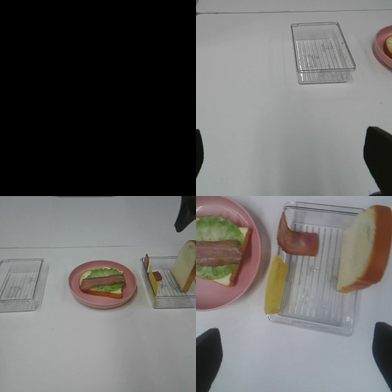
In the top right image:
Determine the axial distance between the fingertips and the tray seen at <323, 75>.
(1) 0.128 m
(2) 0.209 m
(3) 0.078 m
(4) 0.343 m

(4) 0.343 m

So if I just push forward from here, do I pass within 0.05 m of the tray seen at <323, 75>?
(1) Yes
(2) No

(2) No

